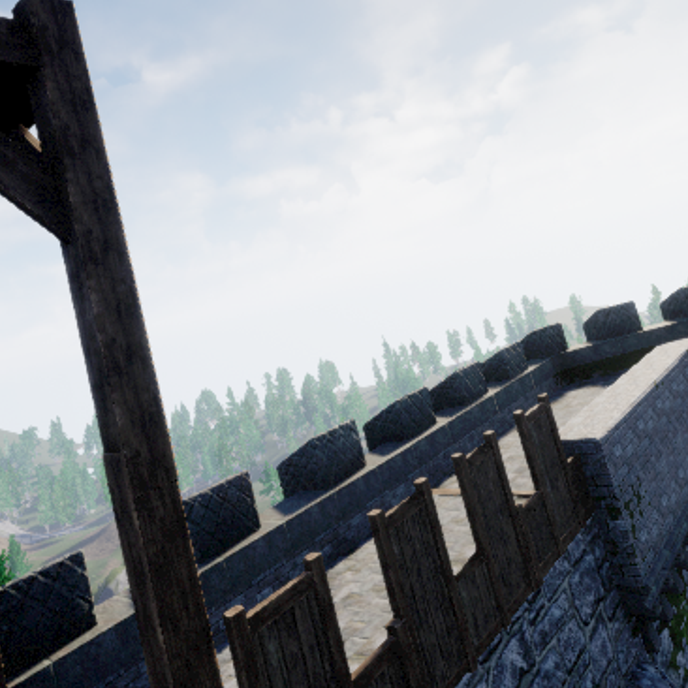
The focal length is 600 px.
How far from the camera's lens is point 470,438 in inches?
621

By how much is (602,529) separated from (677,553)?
2.65 metres

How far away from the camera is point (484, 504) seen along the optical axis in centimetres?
876

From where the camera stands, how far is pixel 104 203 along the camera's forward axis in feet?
12.1

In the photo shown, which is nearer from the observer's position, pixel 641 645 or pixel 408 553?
pixel 408 553

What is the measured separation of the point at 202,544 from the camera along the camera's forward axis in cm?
973

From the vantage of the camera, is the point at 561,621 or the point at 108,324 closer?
the point at 108,324

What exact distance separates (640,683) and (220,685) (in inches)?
380

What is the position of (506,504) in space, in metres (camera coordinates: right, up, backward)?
(2.26, -2.19, -9.22)

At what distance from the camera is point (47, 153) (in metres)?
3.61

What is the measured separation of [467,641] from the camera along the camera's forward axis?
786 cm

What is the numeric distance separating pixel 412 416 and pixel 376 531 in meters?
7.62

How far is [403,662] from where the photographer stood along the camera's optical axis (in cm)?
696

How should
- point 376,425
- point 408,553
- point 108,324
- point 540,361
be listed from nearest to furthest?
point 108,324 < point 408,553 < point 376,425 < point 540,361

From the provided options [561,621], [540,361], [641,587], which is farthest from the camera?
[540,361]

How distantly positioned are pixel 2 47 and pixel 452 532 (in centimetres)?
1028

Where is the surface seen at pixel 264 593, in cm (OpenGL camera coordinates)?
(-132, -383, -1018)

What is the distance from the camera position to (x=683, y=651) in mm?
13402

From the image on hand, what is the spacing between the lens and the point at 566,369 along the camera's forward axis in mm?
21135

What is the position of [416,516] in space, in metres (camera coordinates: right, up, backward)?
(0.81, -1.95, -7.60)

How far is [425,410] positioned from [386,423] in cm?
110

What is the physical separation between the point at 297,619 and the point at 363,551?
5.65m

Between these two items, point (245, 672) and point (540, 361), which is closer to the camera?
point (245, 672)
